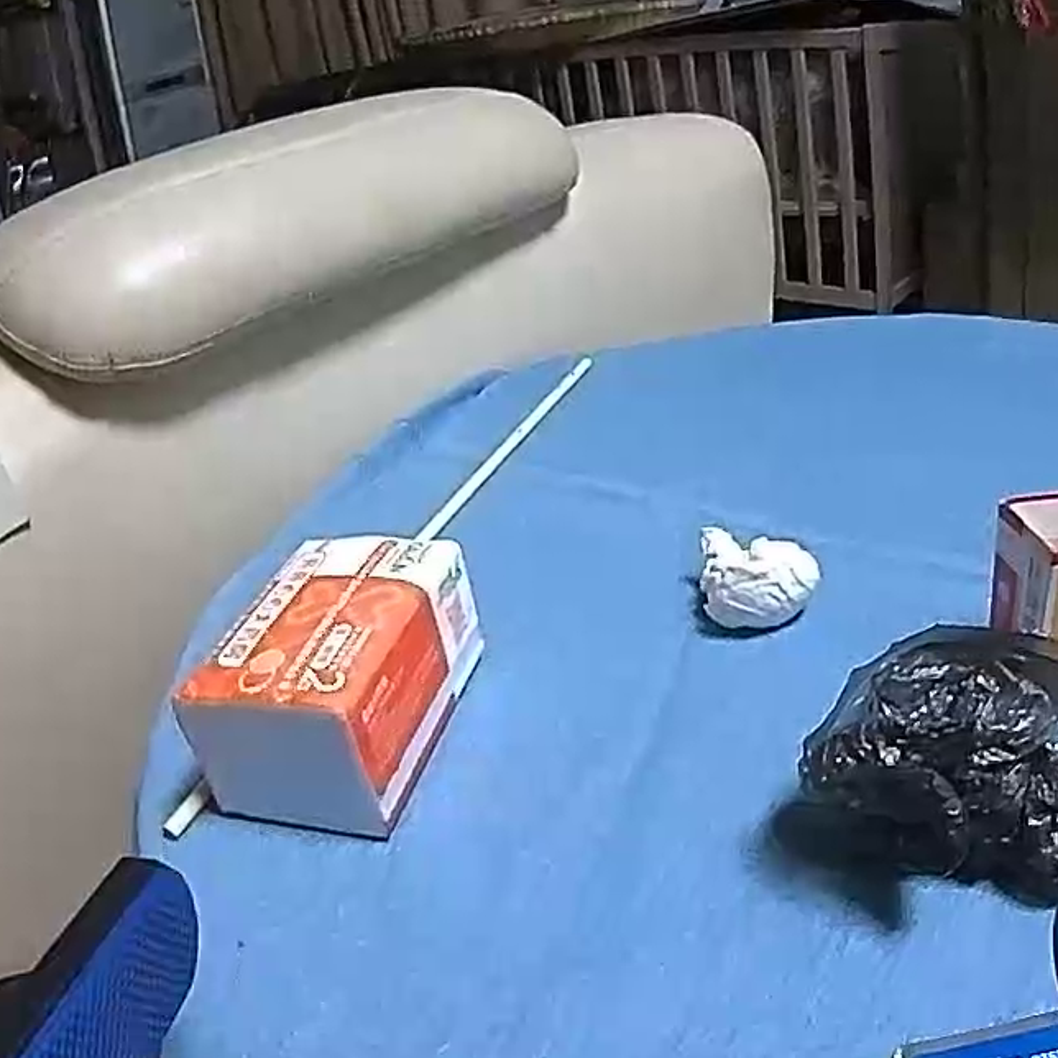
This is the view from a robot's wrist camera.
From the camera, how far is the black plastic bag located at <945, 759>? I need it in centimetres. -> 36.2
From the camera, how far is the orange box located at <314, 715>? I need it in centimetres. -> 39.7
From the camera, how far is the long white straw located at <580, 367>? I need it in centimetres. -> 90.5
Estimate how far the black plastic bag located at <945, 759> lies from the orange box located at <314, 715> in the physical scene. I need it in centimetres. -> 25.0
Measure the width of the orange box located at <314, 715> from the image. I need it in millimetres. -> 107
